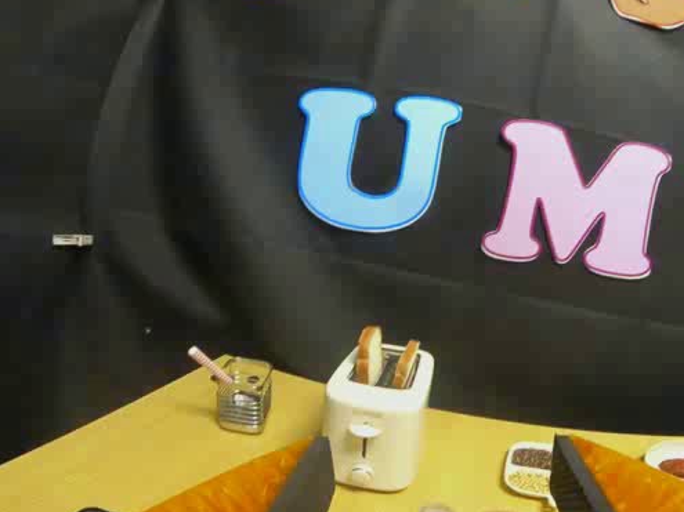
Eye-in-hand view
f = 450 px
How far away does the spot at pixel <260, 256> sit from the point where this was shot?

Roughly 0.920 metres

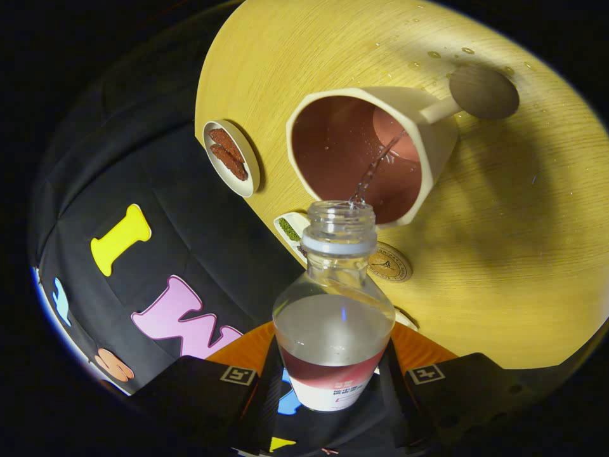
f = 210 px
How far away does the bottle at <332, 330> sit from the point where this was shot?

Roughly 0.078 metres

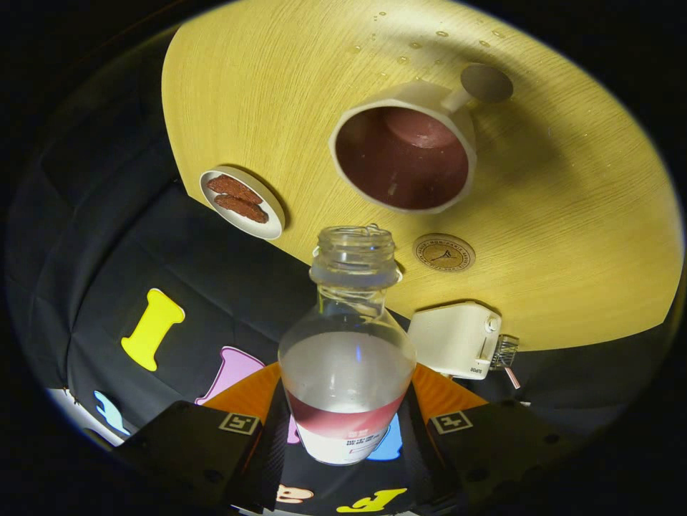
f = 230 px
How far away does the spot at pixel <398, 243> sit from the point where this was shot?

Roughly 0.369 metres

